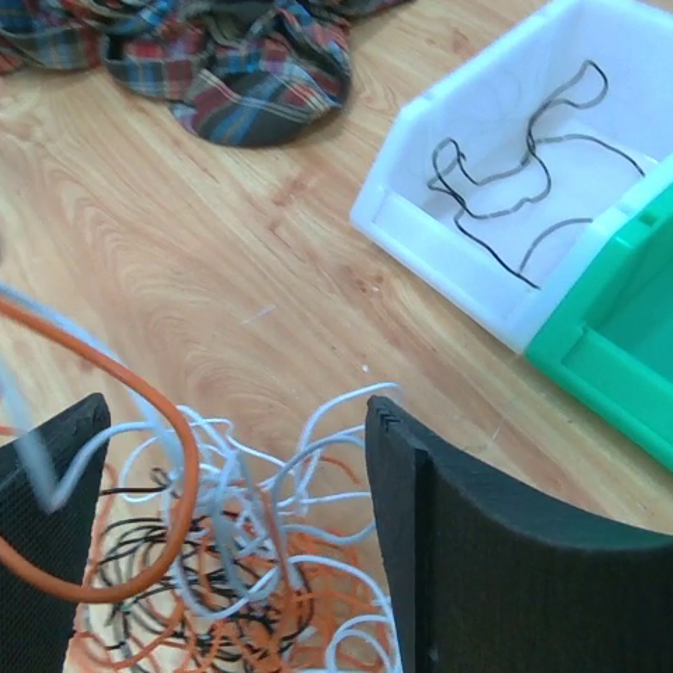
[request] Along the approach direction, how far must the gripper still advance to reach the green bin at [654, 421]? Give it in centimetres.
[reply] 5.2 centimetres.
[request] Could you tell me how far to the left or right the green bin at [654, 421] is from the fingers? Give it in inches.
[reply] Right by 6.6 inches.
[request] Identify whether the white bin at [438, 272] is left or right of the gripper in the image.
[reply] Right.
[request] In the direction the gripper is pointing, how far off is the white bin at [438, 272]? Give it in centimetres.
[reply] 14.1 centimetres.
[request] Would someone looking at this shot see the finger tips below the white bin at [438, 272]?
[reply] Yes.
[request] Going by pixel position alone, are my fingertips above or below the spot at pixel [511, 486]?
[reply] Above.
